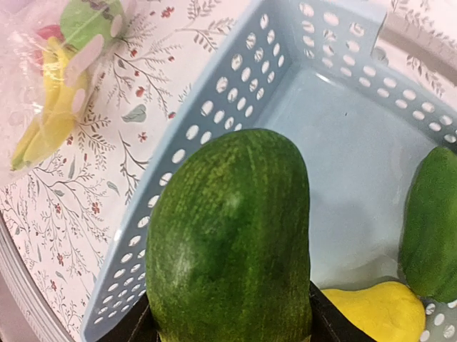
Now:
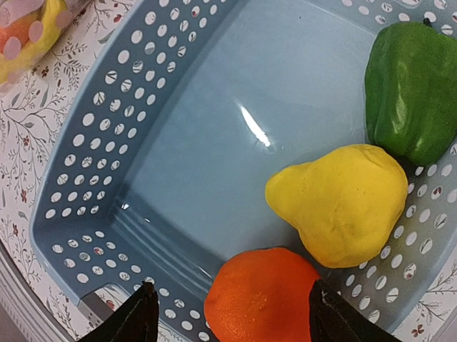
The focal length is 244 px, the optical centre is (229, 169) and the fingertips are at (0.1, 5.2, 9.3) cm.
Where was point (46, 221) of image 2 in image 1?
[96, 325]
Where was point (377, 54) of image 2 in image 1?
[426, 190]
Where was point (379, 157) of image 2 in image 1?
[402, 316]
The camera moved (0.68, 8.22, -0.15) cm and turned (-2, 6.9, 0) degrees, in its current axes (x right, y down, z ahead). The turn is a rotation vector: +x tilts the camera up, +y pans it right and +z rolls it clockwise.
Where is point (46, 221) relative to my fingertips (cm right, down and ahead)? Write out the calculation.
In image 1: (96, 325)
Lens distortion: too large to triangulate
Depth ≈ 13.6 cm
Right of the camera ≈ -13.0 cm
Down from the camera ≈ 3.7 cm
From the fingertips = (right, down, depth) − fingertips = (-13.0, 3.7, 13.6) − (0.1, 5.2, 9.3) = (-13.1, -1.5, 4.3) cm
Between the fingers? no
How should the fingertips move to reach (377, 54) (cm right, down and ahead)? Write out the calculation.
In image 1: (426, 190)
Lens distortion: too large to triangulate
Depth ≈ 12.7 cm
Right of the camera ≈ 9.7 cm
Down from the camera ≈ -7.6 cm
From the fingertips = (right, down, depth) − fingertips = (9.7, -7.6, 12.7) − (0.1, 5.2, 9.3) = (9.6, -12.8, 3.4) cm
Between the fingers? no
